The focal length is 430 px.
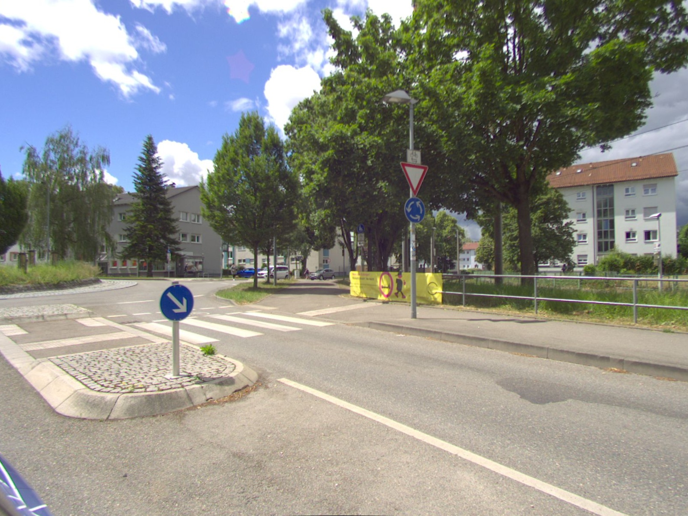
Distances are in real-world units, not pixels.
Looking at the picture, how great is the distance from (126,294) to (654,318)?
813 inches

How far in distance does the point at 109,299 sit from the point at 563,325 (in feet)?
56.3

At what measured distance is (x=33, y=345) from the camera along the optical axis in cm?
773

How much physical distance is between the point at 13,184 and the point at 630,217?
216 ft

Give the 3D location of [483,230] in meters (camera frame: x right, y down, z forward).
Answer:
(16.86, -3.17, 51.61)

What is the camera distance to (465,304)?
12.3 m

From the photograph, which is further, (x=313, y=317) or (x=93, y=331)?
(x=313, y=317)

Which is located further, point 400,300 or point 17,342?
point 400,300

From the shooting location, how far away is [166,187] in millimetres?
49409

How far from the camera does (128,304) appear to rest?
15931mm

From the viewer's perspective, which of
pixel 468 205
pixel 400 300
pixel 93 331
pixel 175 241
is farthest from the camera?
pixel 175 241

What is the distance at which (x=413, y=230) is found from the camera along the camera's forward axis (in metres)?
28.7

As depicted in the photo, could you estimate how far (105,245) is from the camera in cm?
5261

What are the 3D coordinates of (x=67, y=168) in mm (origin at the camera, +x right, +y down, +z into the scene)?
(-30914, -9763, 47957)

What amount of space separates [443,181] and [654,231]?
5021 cm

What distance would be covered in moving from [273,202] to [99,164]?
42.5 meters

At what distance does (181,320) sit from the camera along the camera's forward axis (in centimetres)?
1155

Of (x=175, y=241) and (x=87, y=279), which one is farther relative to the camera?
(x=175, y=241)

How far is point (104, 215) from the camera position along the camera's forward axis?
48277mm

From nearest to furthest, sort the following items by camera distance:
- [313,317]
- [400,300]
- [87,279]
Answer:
1. [313,317]
2. [400,300]
3. [87,279]

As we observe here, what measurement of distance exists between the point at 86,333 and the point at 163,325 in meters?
1.73

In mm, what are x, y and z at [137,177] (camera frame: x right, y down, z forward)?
(-23820, -9051, 49369)

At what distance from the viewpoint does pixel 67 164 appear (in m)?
48.5
